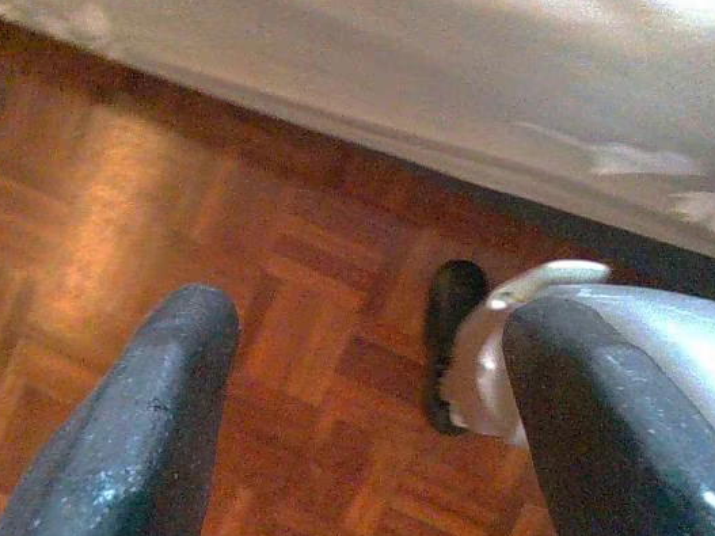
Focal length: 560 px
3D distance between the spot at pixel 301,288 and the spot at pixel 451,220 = 194mm.
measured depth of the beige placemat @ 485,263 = Not in frame.
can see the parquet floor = Y.
